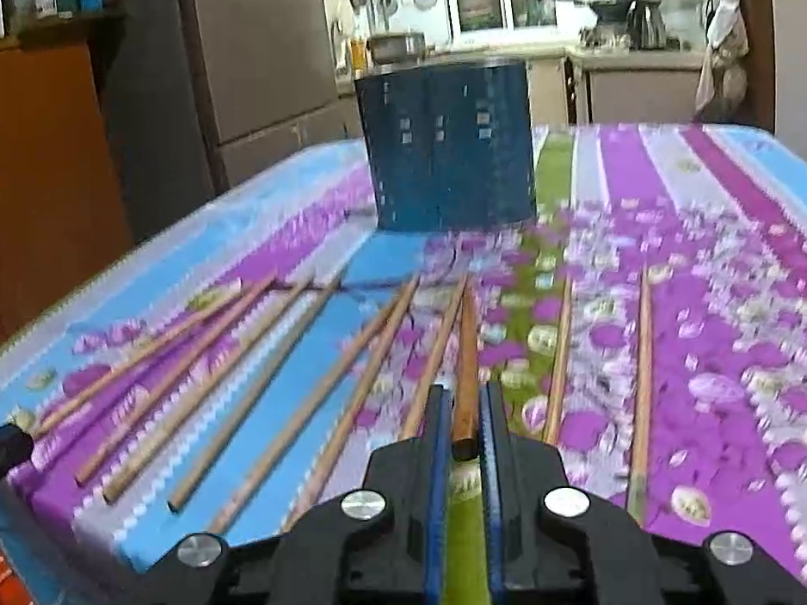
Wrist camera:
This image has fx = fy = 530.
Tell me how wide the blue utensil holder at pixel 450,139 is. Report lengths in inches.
about 5.5 inches
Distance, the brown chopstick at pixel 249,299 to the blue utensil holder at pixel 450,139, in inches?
about 8.0 inches
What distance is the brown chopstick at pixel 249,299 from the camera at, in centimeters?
about 37.7 centimeters
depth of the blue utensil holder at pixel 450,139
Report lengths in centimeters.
about 41.7 centimeters
